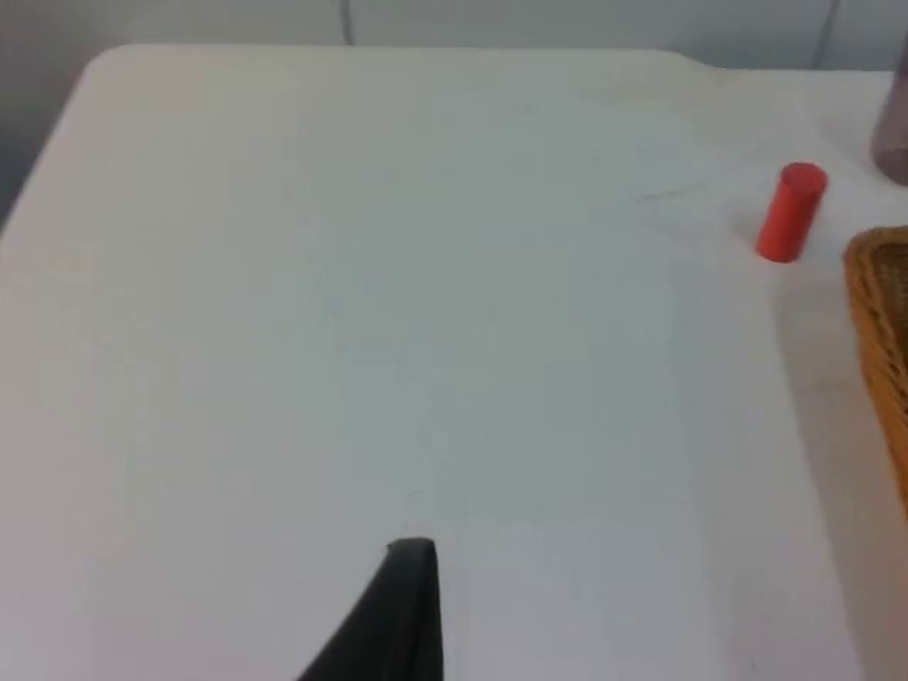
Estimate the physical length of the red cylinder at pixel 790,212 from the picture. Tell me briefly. The estimated length of the red cylinder at pixel 790,212 is 66 millimeters.
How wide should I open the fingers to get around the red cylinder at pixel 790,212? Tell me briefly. The real width of the red cylinder at pixel 790,212 is roughly 27 millimeters.
